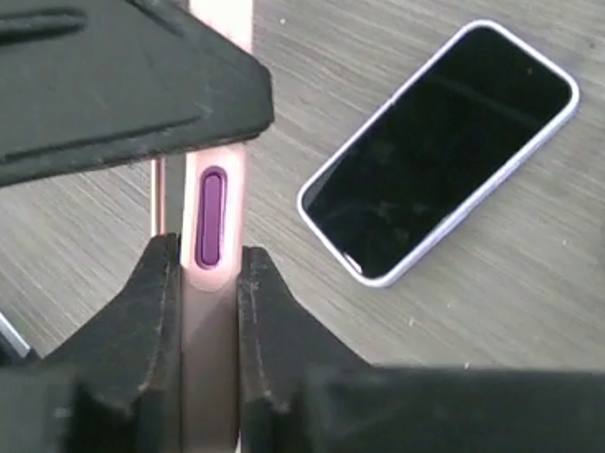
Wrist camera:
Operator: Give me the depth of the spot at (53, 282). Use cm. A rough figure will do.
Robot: Approx. 45 cm.
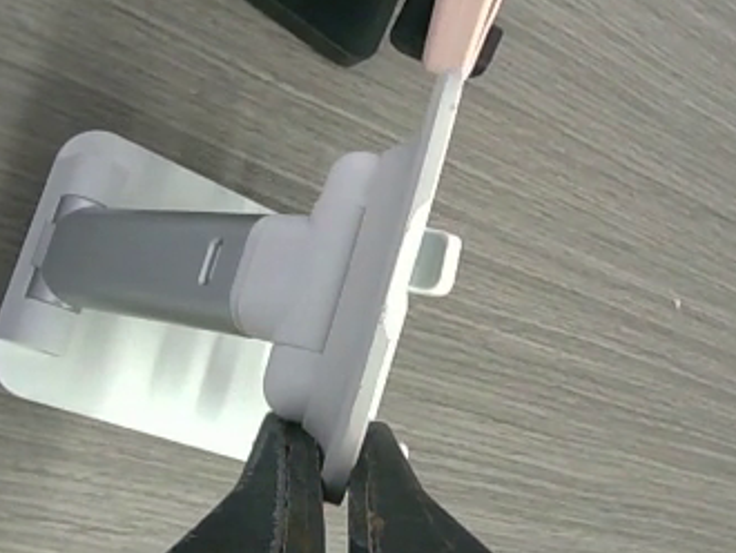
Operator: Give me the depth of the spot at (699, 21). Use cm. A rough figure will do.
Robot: Approx. 36 cm.
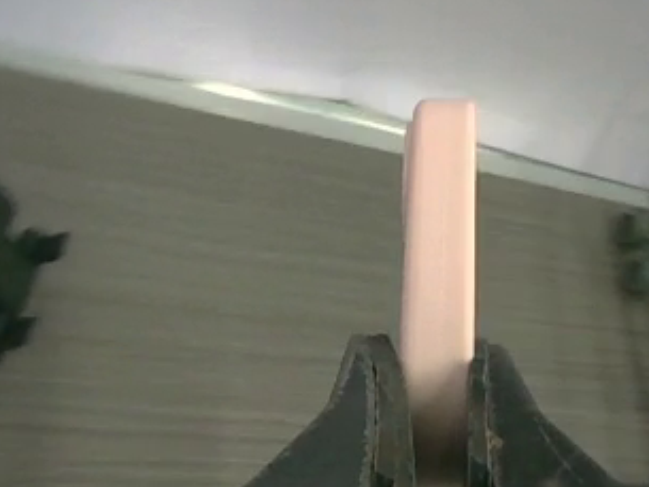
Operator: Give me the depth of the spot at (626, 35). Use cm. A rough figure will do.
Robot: Approx. 61 cm.
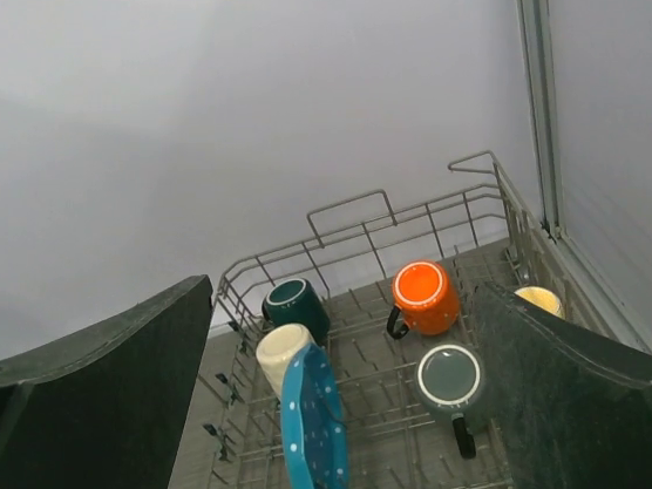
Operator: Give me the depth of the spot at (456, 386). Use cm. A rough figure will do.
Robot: Approx. 51 cm.
